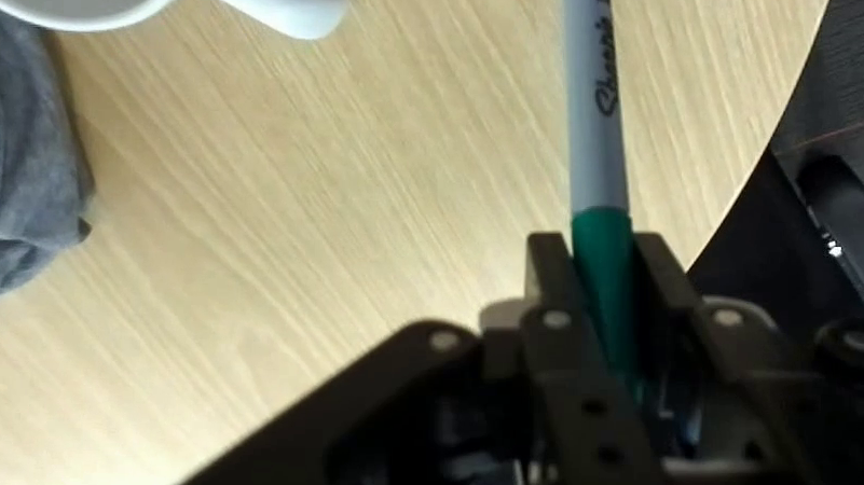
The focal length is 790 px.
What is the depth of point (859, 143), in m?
1.16
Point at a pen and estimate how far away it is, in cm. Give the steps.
Position in the image: (603, 238)
Opposite edges: (568, 136), (621, 132)
Size in pixels = sqrt((621 - 568)**2 + (136 - 132)**2) = 53 px
Physical size ~ 1.1 cm
Distance from the camera = focal length * physical size / size in pixels = 790 * 1.1 / 53 = 16.4 cm
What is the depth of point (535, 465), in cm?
10.8
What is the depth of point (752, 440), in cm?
9.8
